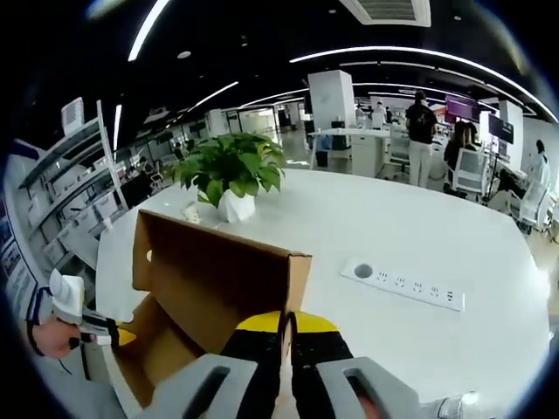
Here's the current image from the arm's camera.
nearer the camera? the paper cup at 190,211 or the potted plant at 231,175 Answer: the potted plant
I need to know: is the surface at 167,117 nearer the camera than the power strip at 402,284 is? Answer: no
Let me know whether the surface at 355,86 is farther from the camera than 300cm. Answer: yes
